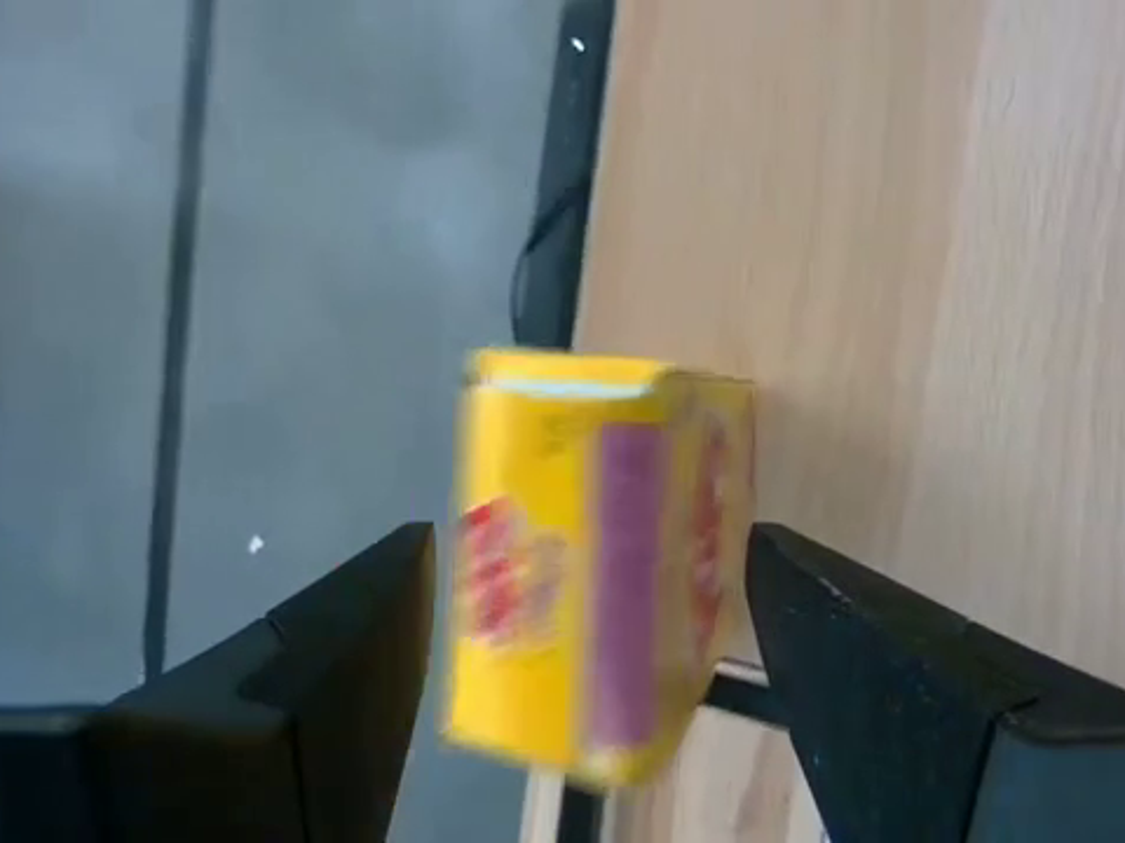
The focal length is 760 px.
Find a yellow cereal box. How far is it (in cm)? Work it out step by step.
Location: (603, 492)
Endpoints: (587, 780), (612, 359)
Size in the image = √((612 − 587)² + (780 − 359)²) = 422 px
Real size ≈ 7.1 cm
Depth = focal length × real size / size in the image = 760 × 7.1 / 422 = 12.8 cm
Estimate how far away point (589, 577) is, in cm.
12.3
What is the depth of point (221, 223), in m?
1.65
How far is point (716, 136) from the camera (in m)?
0.23
